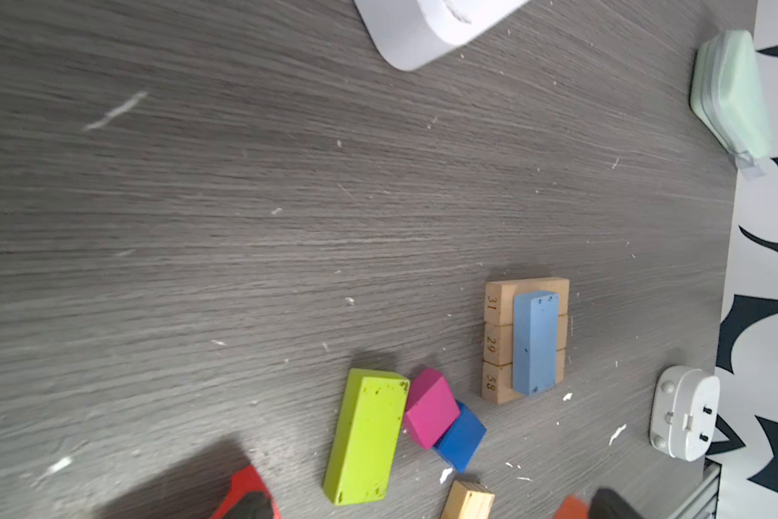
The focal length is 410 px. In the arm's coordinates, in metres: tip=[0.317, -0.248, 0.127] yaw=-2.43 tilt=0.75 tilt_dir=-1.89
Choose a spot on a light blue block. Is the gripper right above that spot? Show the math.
Light blue block: at (538, 306)
Where the gripper would land: (262, 383)
Error right in the picture ≈ 0.159 m
Error up in the picture ≈ 0.020 m
Picture right, in the arm's axes = (cos(yaw), sin(yaw)) = (cos(-2.43), sin(-2.43)) = (-0.757, -0.653)
Picture up, in the arm's axes = (-sin(yaw), cos(yaw)) = (0.653, -0.757)
Move = error right × picture right + error up × picture up = 0.159 × (-0.757, -0.653) + 0.020 × (0.653, -0.757) = (-0.107, -0.119) m
Goal = tip + move = (0.317, -0.248) + (-0.107, -0.119) = (0.210, -0.367) m
Distance to move = √((-0.107)² + (-0.119)²) = 0.160 m
Lined up (within 0.02 m)? 0.160 ≥ 0.02, so no
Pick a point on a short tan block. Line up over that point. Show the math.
Short tan block: at (469, 498)
Where the gripper would land: (262, 383)
Error right in the picture ≈ 0.120 m
Error up in the picture ≈ -0.093 m
Picture right, in the arm's axes = (cos(yaw), sin(yaw)) = (cos(-2.43), sin(-2.43)) = (-0.757, -0.653)
Picture up, in the arm's axes = (-sin(yaw), cos(yaw)) = (0.653, -0.757)
Move = error right × picture right + error up × picture up = 0.120 × (-0.757, -0.653) + (-0.093) × (0.653, -0.757) = (-0.152, -0.008) m
Goal = tip + move = (0.317, -0.248) + (-0.152, -0.008) = (0.165, -0.256) m
Distance to move = √((-0.152)² + (-0.008)²) = 0.152 m
Already lined up (within 0.02 m)? 0.152 ≥ 0.02, so no
